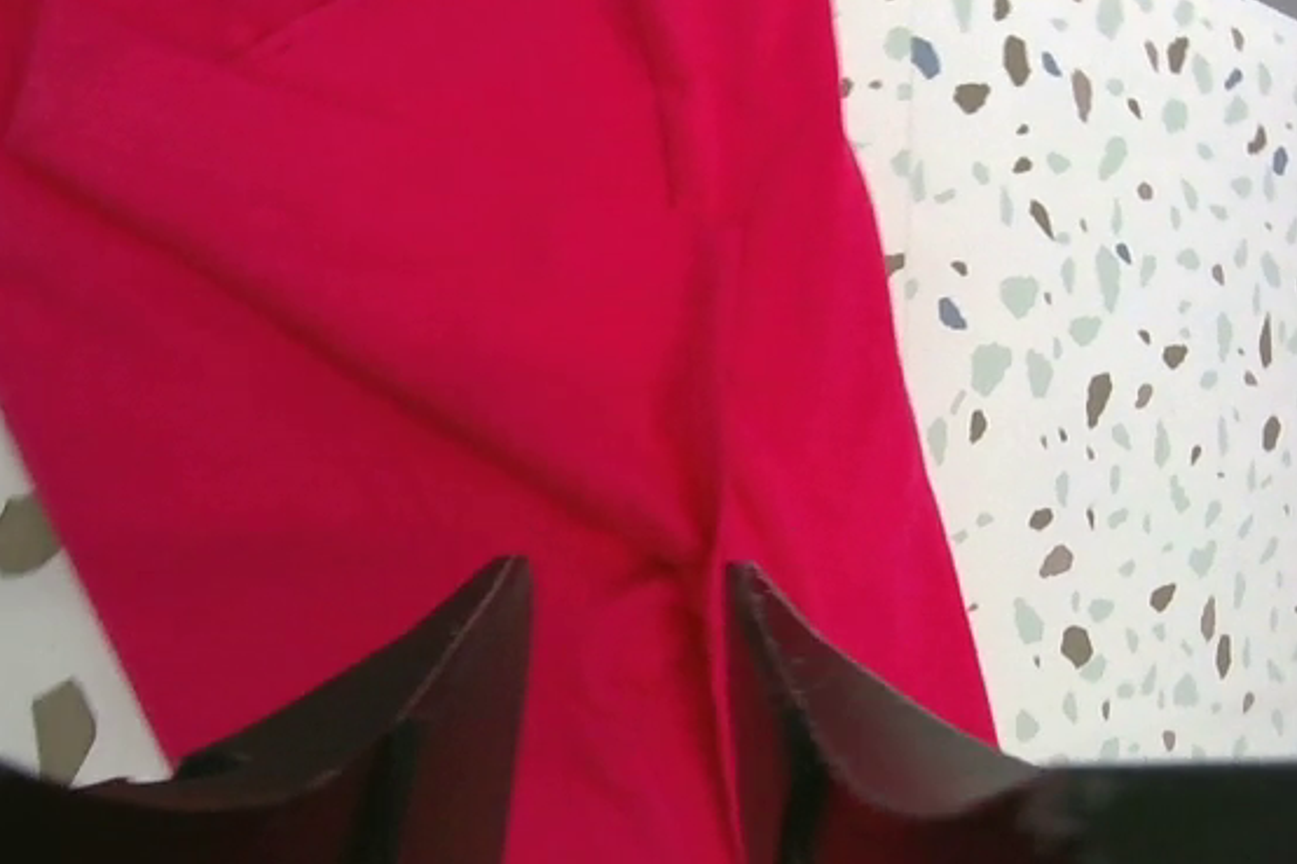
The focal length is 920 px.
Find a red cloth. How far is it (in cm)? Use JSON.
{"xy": [392, 218], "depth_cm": 22.3}
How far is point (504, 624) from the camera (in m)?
0.12
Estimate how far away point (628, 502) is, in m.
0.26
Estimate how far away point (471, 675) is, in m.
0.10
